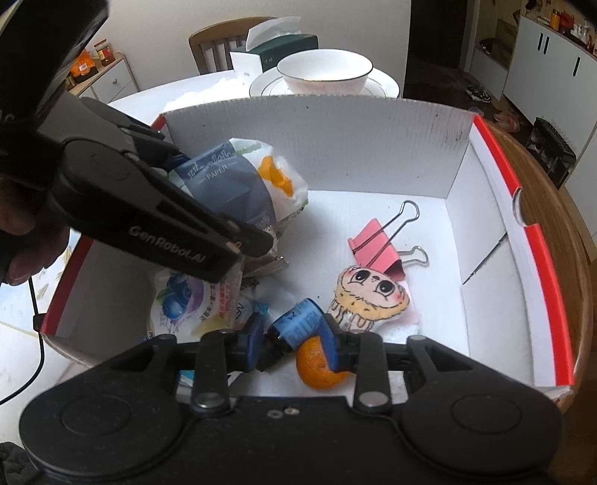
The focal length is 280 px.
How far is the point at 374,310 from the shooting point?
161 millimetres

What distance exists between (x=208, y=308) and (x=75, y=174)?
0.110 meters

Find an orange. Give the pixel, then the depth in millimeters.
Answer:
[317,369], 165 millimeters

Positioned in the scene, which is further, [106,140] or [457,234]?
[457,234]

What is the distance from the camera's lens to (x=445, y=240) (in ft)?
0.768

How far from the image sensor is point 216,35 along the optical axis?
2.787 feet

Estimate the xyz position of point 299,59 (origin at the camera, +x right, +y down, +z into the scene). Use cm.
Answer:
(0.8, -25.6, 30.0)

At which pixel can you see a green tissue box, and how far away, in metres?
(276,49), 0.372 metres

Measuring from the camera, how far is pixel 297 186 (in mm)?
199

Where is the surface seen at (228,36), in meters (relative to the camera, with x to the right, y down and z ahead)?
(-0.265, -0.898, 0.857)

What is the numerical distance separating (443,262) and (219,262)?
0.195 metres

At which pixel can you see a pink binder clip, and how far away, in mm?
[377, 250], 206 mm

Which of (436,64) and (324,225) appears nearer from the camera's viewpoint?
(324,225)

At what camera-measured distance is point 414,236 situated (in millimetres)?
239

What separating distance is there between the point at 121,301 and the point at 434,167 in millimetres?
288

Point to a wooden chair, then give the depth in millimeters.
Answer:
(220,41), 896 millimeters

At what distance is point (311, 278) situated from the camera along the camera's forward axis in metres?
0.228

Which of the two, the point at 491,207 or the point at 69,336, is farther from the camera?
the point at 491,207

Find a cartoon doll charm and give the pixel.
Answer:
(369, 295)

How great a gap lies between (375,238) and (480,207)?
9.1cm

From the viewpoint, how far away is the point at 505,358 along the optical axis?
0.126 metres

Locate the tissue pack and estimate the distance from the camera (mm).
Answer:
[228,183], 171 mm

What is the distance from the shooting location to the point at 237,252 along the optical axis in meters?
0.125
